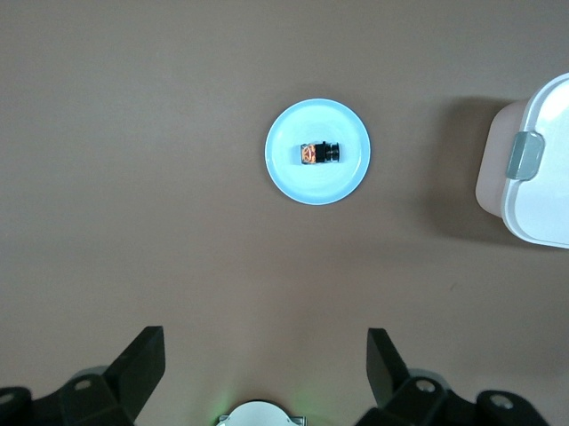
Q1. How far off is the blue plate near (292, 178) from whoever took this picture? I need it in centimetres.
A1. 62.9 cm

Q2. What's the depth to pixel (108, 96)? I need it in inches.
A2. 24.2 in

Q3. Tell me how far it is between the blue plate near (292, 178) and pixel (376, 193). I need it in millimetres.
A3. 158 mm

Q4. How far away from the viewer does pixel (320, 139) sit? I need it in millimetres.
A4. 614 mm

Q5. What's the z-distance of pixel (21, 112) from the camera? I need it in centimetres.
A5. 62.5 cm

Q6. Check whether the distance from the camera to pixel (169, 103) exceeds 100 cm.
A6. Nope

